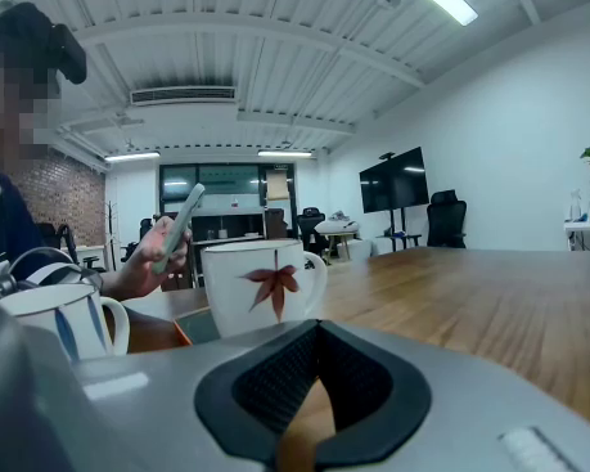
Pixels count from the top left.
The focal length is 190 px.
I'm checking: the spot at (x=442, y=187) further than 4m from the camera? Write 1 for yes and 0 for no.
0
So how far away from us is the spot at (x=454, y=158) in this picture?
1.82m or so.
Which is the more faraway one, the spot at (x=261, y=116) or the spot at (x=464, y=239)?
The spot at (x=261, y=116), I'd say.
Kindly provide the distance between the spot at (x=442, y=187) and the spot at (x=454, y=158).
Estimated: 0.40m.
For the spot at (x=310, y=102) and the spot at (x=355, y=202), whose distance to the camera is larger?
The spot at (x=355, y=202) sits farther back.
